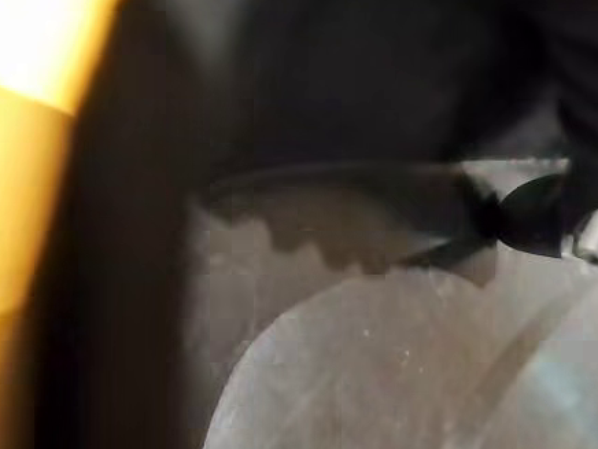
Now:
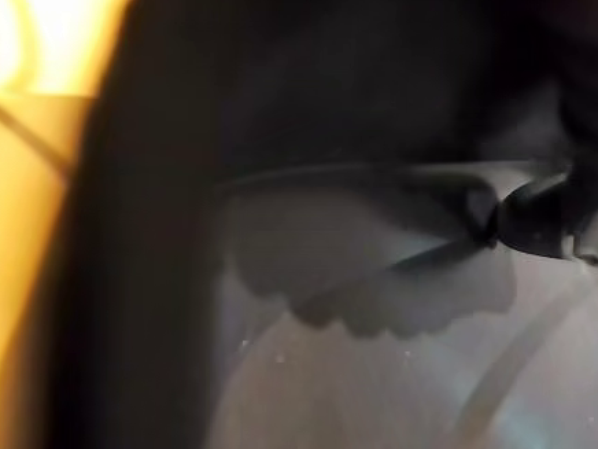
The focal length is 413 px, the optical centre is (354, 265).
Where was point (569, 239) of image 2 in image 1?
on the gripper
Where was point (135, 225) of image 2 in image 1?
on the gripper
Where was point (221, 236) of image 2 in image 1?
moved
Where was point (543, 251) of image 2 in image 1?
on the gripper
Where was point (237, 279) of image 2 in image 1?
moved
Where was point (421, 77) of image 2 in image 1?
on the gripper
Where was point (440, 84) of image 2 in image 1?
on the gripper
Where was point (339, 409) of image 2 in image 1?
moved
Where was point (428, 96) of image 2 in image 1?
on the gripper
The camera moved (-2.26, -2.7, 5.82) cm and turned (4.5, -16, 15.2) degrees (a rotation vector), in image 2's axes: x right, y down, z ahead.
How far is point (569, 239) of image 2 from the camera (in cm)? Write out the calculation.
Same point in image 1: it moves with the camera, so can't triangulate
Depth ≈ 6.4 cm
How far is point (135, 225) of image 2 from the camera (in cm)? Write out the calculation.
Same point in image 1: it moves with the camera, so can't triangulate
Depth ≈ 6.1 cm
